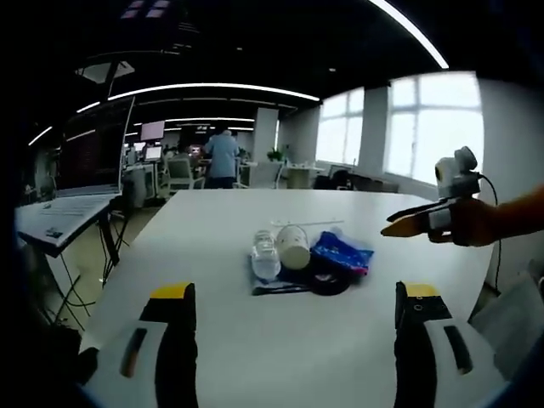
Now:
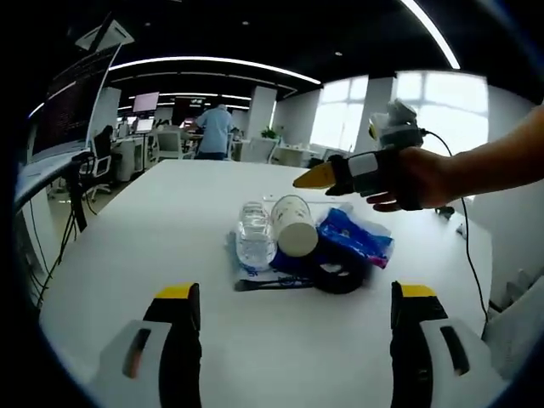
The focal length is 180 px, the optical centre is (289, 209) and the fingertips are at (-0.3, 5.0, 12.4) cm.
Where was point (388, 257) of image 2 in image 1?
[369, 266]
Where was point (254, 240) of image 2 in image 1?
[265, 260]
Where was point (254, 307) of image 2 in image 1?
[266, 305]
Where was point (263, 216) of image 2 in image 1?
[271, 241]
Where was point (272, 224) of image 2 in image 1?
[277, 248]
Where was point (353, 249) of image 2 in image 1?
[339, 263]
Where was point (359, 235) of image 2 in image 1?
[347, 250]
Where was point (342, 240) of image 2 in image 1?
[331, 256]
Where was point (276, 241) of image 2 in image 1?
[280, 260]
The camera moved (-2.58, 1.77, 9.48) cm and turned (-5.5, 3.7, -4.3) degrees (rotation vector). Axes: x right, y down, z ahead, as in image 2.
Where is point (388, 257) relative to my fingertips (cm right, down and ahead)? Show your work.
Match in image 1: (369, 266)
Lens distortion: too large to triangulate
Depth by eye ≈ 25.2 cm
Right of the camera ≈ 15.8 cm
Down from the camera ≈ 7.7 cm
Offset = (right, down, depth) - fingertips = (15.8, 7.7, 25.2) - (-0.3, 5.0, 12.4) = (16.1, 2.7, 12.8) cm
Would closing now pinch that exact spot? no
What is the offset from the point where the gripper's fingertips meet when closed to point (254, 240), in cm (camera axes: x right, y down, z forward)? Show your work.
Match in image 1: (265, 260)
Lens distortion: small
Corrected for the turn = (265, 260) rotated by (5.5, -3.7, 4.3) degrees = (251, 240)
Disparity in x = 251 - 254 = -3 px, too small to triangulate
Depth by eye ≈ 23.6 cm
Right of the camera ≈ -4.7 cm
Down from the camera ≈ 4.2 cm
Offset = (right, down, depth) - fingertips = (-4.7, 4.2, 23.6) - (-0.3, 5.0, 12.4) = (-4.4, -0.8, 11.2) cm
Would closing now pinch that exact spot? no
